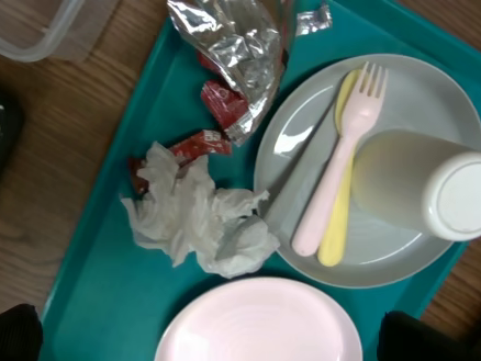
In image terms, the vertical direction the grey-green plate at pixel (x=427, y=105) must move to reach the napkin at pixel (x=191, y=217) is down.
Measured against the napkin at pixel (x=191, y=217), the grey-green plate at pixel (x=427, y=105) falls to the right in the image.
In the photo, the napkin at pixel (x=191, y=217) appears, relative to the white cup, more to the left.
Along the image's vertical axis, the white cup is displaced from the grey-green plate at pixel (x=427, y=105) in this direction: down.
